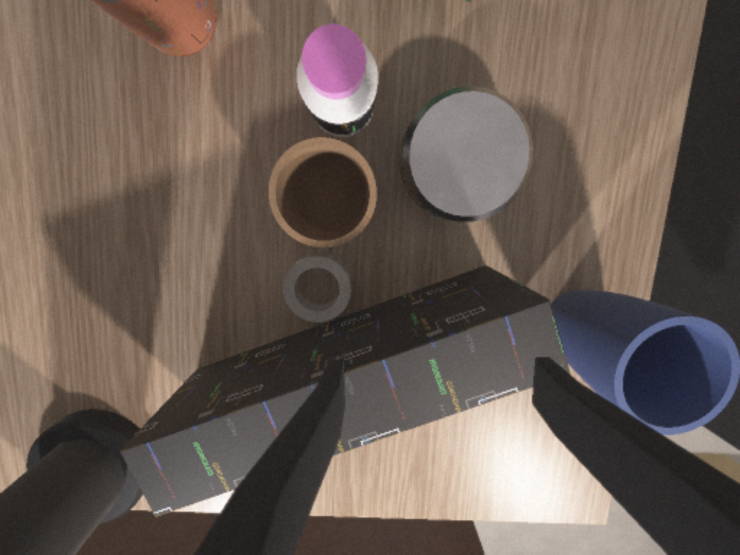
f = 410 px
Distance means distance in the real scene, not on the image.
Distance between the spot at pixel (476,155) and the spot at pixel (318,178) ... 10.9 cm
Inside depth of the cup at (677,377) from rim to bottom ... 10.4 cm
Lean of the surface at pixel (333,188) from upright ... 90 degrees
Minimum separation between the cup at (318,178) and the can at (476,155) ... 2.1 cm
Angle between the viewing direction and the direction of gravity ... 11 degrees
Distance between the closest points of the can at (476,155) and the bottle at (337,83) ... 2.5 cm
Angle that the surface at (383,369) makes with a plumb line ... 89 degrees
